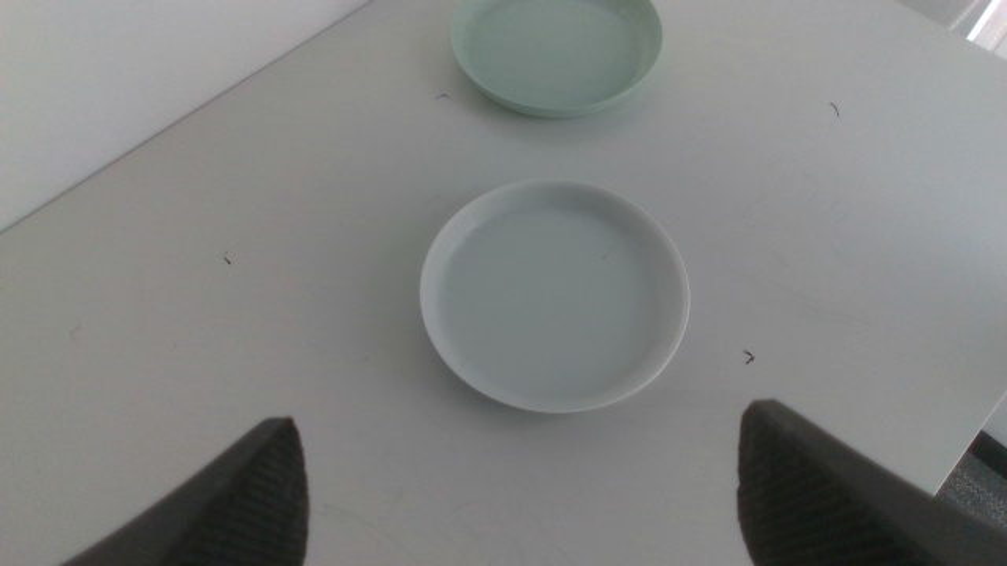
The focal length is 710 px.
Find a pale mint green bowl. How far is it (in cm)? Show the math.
Position in the image: (557, 51)
Edge pixels: (457, 59), (656, 59)
Size in pixels = 656 - 457 = 199 px
Real size: about 18.3 cm
Depth = focal length * real size / size in pixels = 710 * 18.3 / 199 = 65.3 cm
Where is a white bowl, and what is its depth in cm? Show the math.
Position in the image: (554, 294)
Edge pixels: (420, 309), (688, 285)
Size in pixels = sqrt((688 - 420)^2 + (309 - 285)^2) = 269 px
Real size: about 19.1 cm
Depth = focal length * real size / size in pixels = 710 * 19.1 / 269 = 50.4 cm
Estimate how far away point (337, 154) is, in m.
0.623
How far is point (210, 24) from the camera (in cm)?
56.4
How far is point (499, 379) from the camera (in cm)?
48.2
